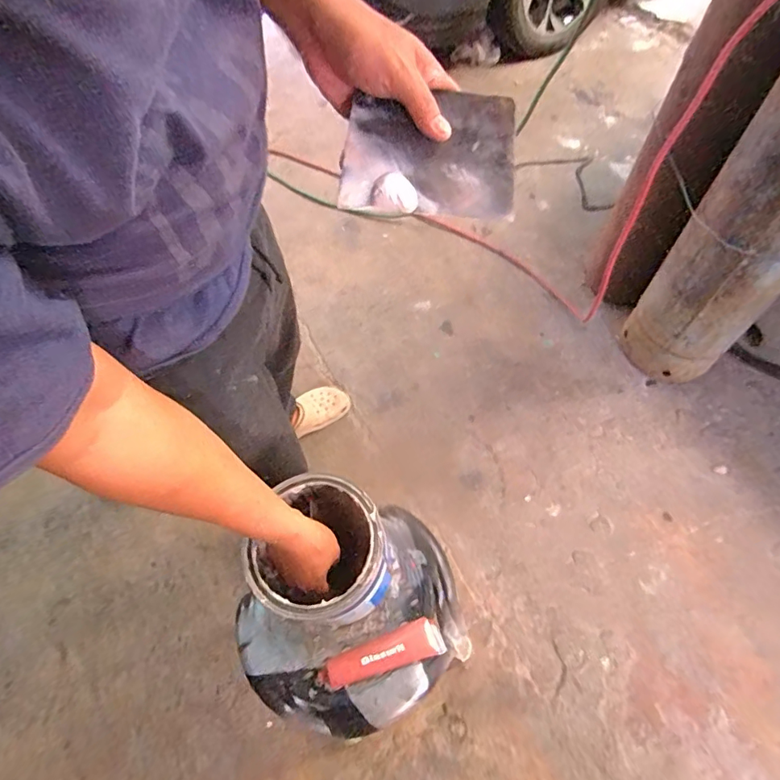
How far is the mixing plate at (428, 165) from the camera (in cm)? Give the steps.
Endpoints: (341, 155), (514, 155)
Actual span ≈ 13.9 cm
Span in the image = 514 - 341 = 173 px
Focal length ≈ 480 px
Depth = focal length × actual span / span in the image = 480 × 13.9 / 173 = 38.6 cm
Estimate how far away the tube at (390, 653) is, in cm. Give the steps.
Endpoints: (319, 675), (441, 633)
Actual span ≈ 17.6 cm
Span in the image = √((441 - 319)² + (675 - 633)²) = 129 px
Depth = focal length × actual span / span in the image = 480 × 17.6 / 129 = 65.5 cm
